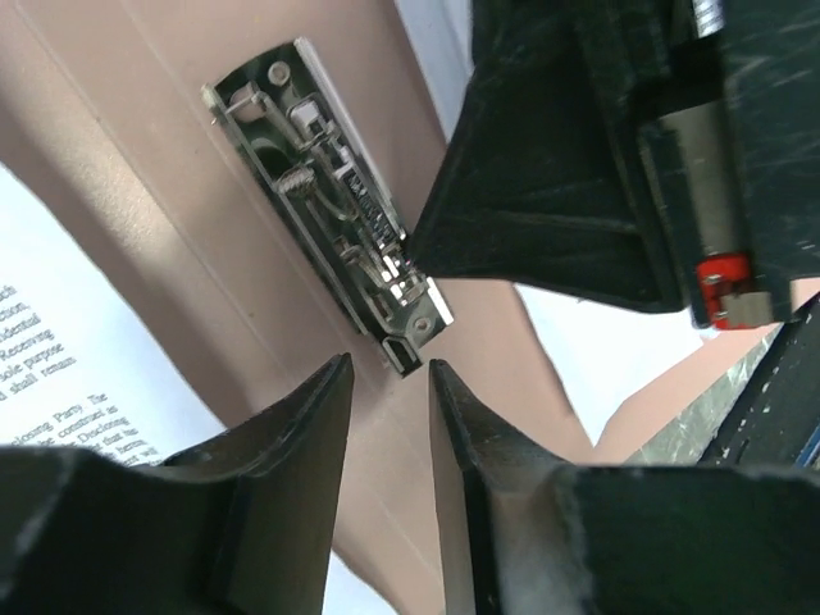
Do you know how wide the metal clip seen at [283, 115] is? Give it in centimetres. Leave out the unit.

3.2

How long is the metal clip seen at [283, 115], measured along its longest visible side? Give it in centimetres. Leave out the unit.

10.1

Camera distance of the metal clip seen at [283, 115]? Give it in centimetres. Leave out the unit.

14.0

